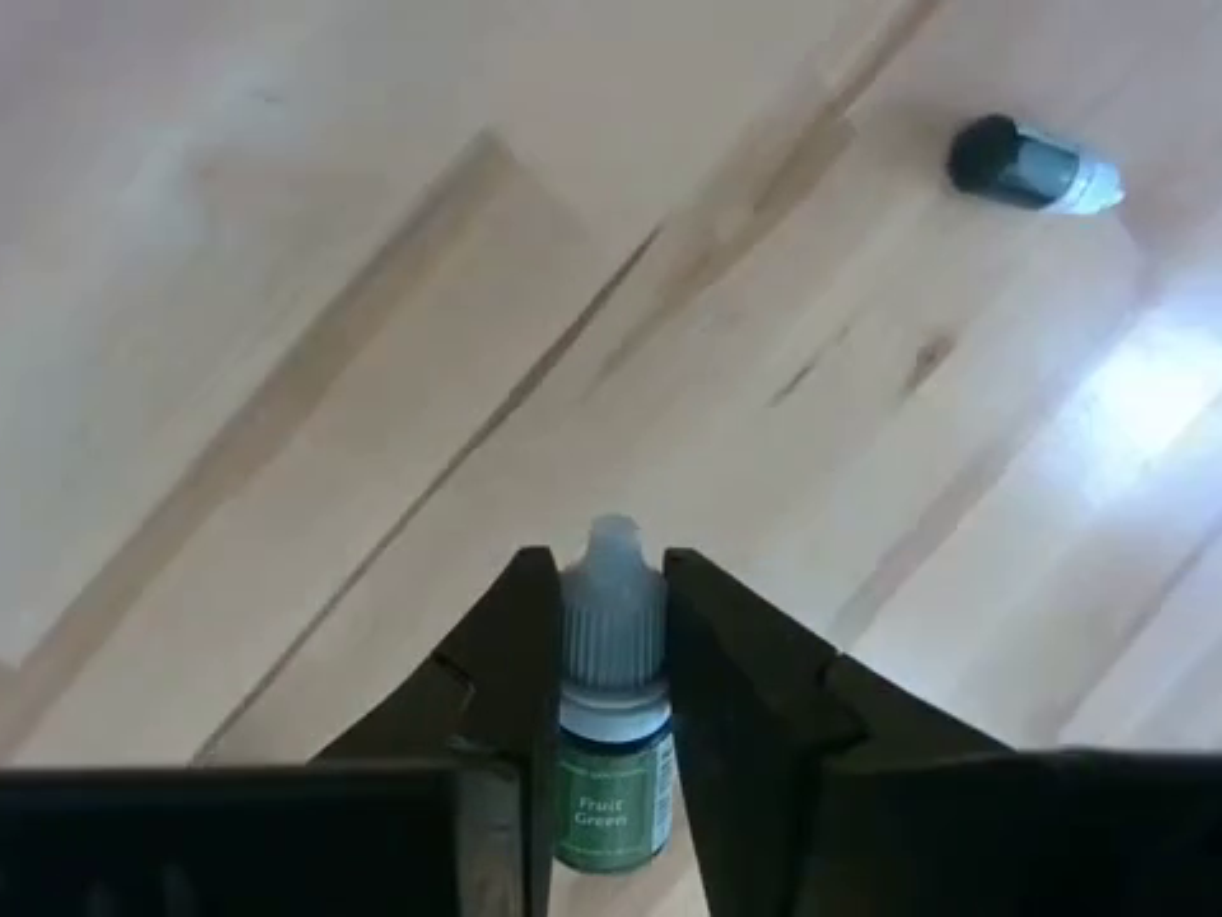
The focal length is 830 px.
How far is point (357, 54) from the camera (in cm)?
16.2
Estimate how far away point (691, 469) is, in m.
0.211
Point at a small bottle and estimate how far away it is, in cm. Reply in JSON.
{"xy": [1017, 166], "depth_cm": 19.3}
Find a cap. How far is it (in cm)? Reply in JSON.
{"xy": [614, 594], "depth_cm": 9.6}
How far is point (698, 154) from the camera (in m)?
0.187
